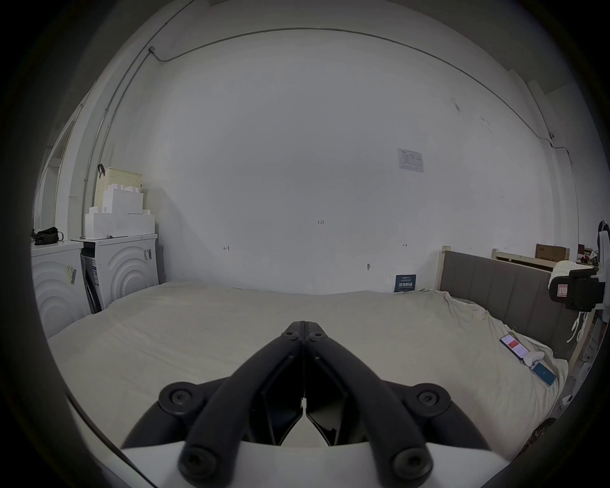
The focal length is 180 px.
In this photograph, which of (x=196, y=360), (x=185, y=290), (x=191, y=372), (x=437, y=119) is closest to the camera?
(x=191, y=372)

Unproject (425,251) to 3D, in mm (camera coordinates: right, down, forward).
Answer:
(899, 49, 1155)

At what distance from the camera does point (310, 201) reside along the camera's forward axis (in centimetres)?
114.3

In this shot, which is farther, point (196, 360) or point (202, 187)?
point (202, 187)

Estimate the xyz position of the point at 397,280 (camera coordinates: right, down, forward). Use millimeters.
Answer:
(660, 258, 1176)

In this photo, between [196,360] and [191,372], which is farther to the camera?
[196,360]

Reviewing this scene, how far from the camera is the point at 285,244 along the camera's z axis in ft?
3.835

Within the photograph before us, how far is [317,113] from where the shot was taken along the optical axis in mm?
1081

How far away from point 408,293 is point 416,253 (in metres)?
0.299

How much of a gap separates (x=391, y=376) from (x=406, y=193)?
3.762 ft

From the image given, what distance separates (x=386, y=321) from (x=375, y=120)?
1338mm

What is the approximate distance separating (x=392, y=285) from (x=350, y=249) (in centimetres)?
42.0

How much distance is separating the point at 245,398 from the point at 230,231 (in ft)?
4.062

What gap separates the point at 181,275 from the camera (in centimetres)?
120.7

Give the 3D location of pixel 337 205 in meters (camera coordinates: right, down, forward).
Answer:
(0.208, -0.254, 1.143)

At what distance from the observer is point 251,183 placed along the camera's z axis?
113.9 centimetres

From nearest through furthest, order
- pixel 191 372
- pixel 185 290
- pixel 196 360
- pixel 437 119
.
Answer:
pixel 191 372
pixel 196 360
pixel 185 290
pixel 437 119

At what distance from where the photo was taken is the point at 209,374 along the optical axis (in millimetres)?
373

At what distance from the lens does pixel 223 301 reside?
0.889 meters

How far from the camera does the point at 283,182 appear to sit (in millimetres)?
1135

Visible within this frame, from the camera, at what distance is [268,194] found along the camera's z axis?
1143 mm

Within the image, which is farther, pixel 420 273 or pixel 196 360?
pixel 420 273

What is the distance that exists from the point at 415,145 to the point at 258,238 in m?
1.374
